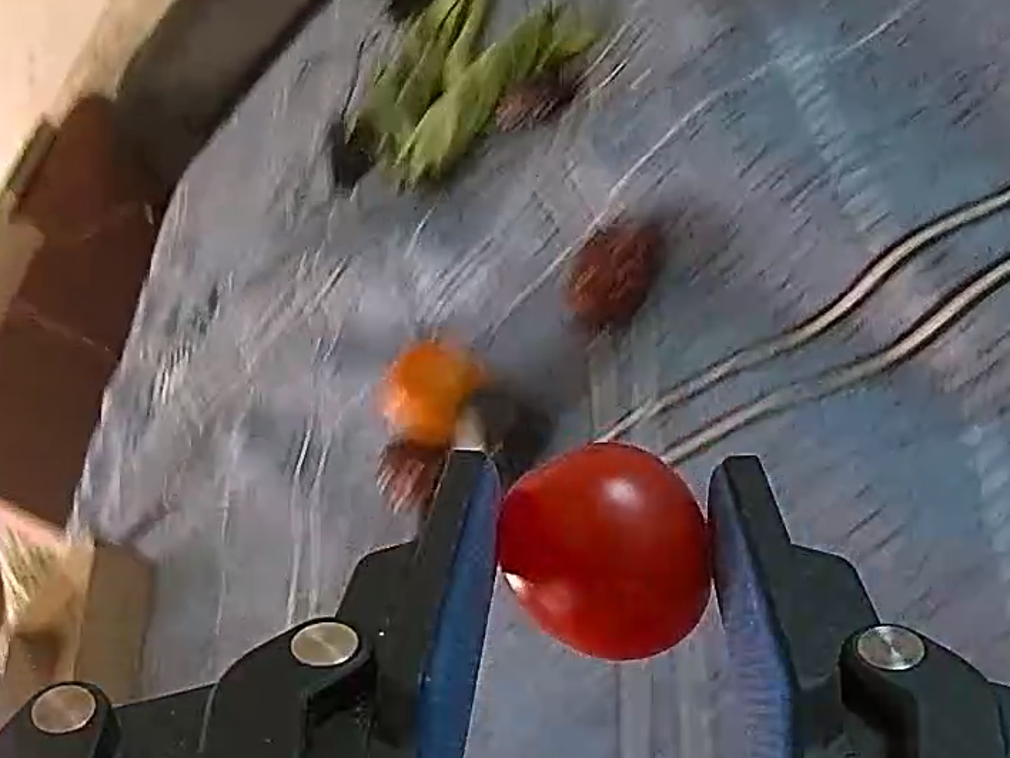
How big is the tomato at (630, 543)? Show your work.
Actual size ≈ 2.7 cm
Edges: (518, 600), (699, 509)
Apparent size = sqrt((699 - 518)^2 + (600 - 509)^2) = 203 px
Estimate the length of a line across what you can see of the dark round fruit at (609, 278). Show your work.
Actual size ≈ 3.0 cm
Edges: (585, 328), (639, 220)
Apparent size = sqrt((639 - 585)^2 + (328 - 220)^2) = 121 px
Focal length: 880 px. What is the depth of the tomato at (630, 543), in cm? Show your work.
Depth = focal length * actual size / apparent size = 880 * 2.7 / 203 = 11.7 cm
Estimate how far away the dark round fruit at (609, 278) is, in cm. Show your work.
Depth = focal length * actual size / apparent size = 880 * 3.0 / 121 = 21.8 cm
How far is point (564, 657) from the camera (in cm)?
17.7
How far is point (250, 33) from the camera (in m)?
1.474
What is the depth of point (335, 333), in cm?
34.3
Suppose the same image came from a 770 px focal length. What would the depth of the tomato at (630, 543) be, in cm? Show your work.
Depth = focal length * actual size / apparent size = 770 * 2.7 / 203 = 10.2 cm
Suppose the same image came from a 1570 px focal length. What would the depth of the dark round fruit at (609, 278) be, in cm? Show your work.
Depth = focal length * actual size / apparent size = 1570 * 3.0 / 121 = 38.9 cm
